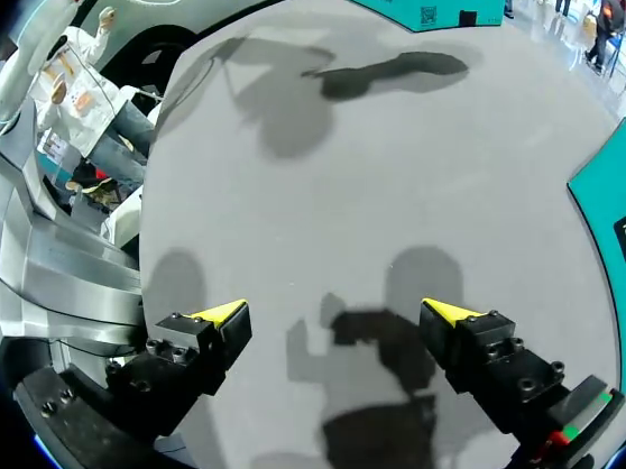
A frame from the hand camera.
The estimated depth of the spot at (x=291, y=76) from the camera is 14 in.
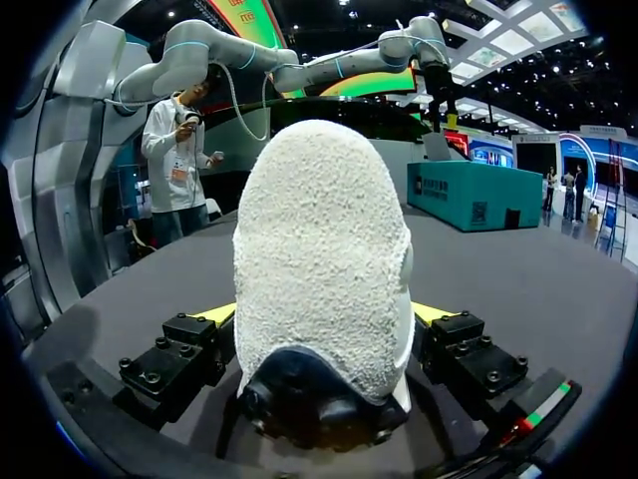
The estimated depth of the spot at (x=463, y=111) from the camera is 199 in.
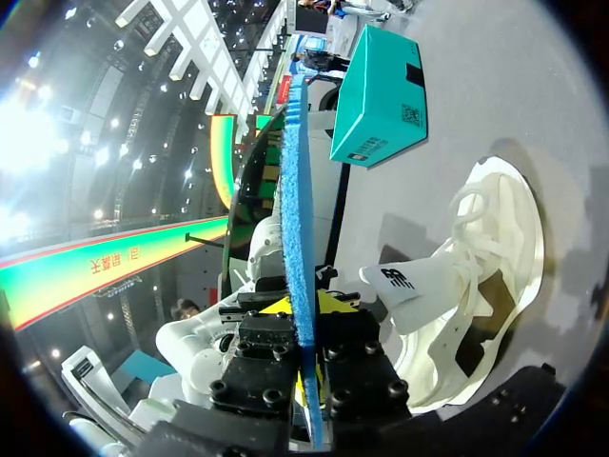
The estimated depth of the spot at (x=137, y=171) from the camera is 151 in.
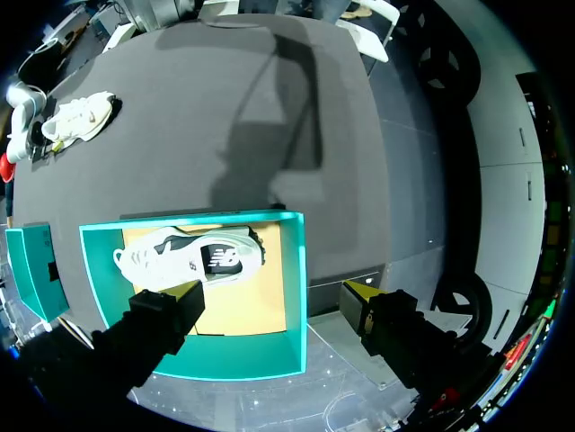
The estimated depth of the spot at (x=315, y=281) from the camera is 16 in.
